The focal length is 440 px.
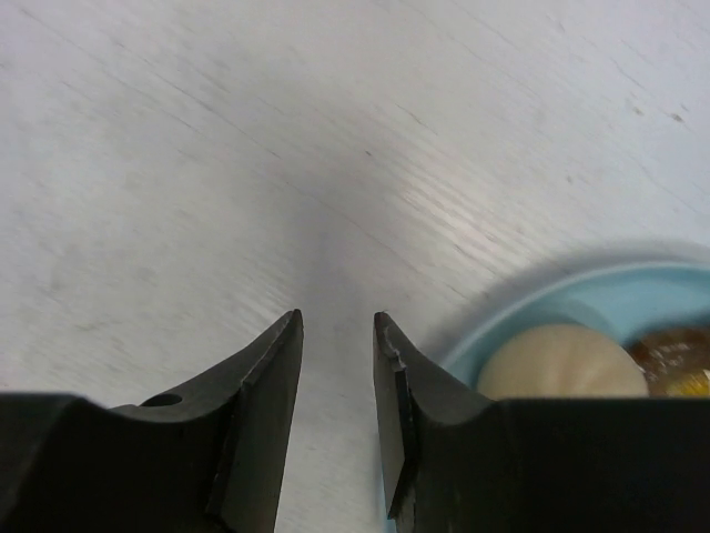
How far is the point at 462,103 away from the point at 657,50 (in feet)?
0.24

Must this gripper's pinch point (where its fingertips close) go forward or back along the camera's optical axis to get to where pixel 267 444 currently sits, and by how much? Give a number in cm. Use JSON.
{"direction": "back", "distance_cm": 5.4}

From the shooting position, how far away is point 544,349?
14.8 cm

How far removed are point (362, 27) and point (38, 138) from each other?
129mm

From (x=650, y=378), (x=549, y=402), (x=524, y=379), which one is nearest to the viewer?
(x=549, y=402)

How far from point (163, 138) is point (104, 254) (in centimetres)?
5.2

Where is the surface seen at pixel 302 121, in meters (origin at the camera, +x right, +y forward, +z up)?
(-0.020, 0.163, 0.057)

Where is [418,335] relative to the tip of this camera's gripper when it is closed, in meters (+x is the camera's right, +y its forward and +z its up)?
(0.032, 0.029, -0.009)

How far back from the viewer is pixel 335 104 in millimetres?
162

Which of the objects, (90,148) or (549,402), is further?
(90,148)

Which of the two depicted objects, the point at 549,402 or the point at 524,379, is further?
the point at 524,379

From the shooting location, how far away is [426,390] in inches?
3.19

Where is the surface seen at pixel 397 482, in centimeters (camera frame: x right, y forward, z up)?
(0.7, 7.3, -3.5)

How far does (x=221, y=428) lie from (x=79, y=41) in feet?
0.54

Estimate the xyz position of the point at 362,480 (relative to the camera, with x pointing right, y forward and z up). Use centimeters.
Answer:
(0.3, 19.1, -9.1)

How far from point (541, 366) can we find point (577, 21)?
0.12m

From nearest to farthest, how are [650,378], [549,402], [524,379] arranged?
[549,402], [524,379], [650,378]

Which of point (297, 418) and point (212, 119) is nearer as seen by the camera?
point (212, 119)

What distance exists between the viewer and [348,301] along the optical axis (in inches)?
6.92

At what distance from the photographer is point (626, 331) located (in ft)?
0.56

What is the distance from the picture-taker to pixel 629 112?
6.39 inches

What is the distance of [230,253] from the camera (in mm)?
172

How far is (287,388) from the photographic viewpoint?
0.398 feet

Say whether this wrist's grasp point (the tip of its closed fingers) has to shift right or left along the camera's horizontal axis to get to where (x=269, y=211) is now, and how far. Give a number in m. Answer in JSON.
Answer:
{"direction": "left", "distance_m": 0.027}

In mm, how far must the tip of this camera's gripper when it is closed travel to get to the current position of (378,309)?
31

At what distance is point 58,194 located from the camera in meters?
0.17

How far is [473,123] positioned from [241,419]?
13.7 cm
